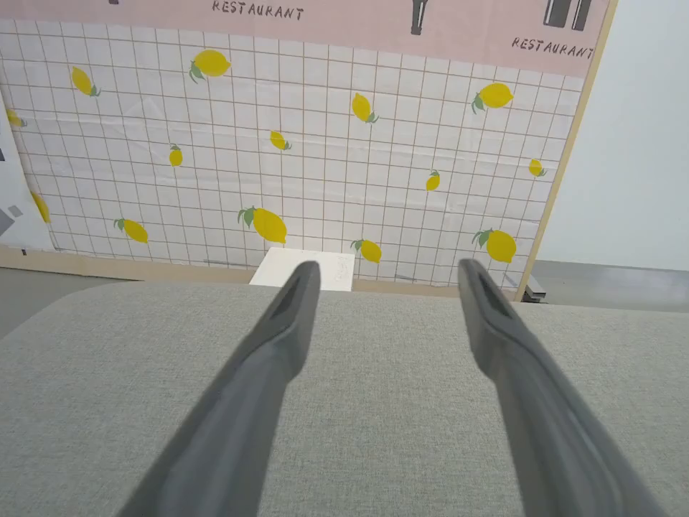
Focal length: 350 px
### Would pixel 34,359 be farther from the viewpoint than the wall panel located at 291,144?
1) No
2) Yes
1) No

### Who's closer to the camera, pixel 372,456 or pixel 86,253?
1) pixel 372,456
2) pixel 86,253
1) pixel 372,456

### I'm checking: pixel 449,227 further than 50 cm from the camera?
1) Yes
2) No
1) Yes

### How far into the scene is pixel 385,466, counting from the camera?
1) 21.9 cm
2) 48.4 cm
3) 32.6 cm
1) 21.9 cm

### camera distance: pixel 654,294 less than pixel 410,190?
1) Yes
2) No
2) No

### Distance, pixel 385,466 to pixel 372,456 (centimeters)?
1.0 cm

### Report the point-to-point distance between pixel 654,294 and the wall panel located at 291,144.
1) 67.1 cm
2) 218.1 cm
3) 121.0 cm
3) 121.0 cm

